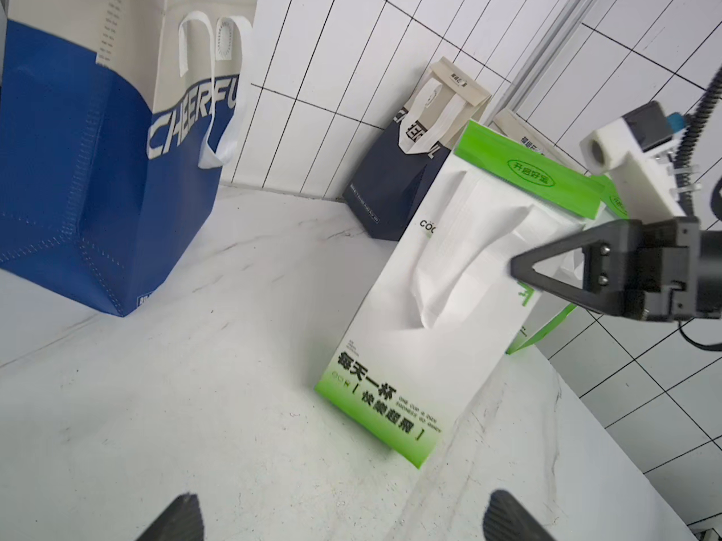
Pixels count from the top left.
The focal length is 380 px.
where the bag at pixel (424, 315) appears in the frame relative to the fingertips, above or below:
above
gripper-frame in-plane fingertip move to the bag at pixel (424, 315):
8.3 centimeters to the right; 7.9 centimeters down
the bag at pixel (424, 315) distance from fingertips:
25.2 centimeters
